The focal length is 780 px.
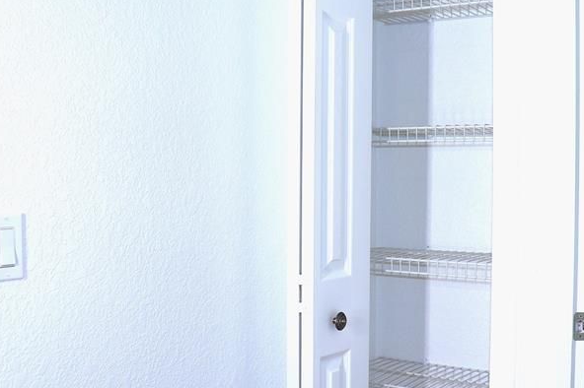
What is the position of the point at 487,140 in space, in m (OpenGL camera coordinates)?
(0.59, 0.16, -2.35)

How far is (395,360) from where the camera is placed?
2.54 m

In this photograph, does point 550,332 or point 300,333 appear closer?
point 550,332

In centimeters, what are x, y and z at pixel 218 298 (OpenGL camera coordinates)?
(-18, -25, -189)

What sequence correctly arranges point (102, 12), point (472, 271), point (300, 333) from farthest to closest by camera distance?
1. point (472, 271)
2. point (300, 333)
3. point (102, 12)

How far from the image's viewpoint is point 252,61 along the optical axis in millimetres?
1978

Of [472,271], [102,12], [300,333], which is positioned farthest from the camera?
[472,271]

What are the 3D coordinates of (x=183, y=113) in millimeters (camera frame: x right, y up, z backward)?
(-245, 183, -1792)

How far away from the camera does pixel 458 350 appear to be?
245 centimetres

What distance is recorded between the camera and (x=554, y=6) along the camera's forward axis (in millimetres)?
1606

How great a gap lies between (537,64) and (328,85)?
58cm

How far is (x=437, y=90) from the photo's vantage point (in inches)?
97.4

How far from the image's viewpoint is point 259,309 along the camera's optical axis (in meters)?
2.01

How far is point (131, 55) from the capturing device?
1.67m

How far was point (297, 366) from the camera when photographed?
1.99 m

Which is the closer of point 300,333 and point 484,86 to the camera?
point 300,333

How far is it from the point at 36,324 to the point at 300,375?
29.0 inches

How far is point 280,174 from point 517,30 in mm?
741

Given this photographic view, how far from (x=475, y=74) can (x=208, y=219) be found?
1.04m

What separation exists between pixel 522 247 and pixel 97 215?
0.88 metres

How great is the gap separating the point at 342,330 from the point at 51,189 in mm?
907

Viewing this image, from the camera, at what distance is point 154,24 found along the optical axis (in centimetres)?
173

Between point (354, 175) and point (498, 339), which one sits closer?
point (498, 339)
